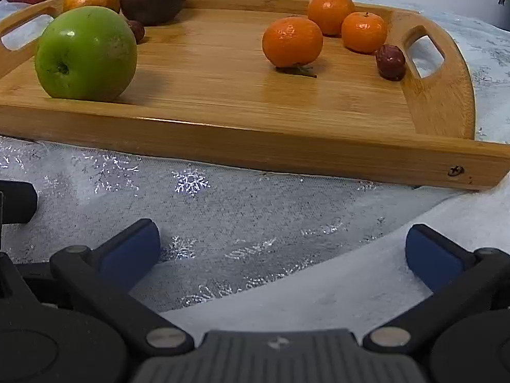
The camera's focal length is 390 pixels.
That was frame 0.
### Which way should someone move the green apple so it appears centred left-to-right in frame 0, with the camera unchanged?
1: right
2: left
1: right

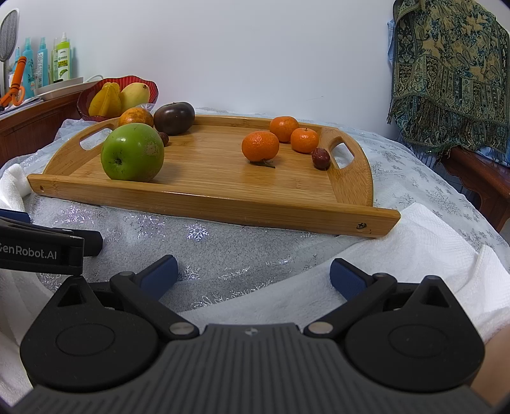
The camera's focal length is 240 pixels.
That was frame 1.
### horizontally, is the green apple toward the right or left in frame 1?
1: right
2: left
2: left

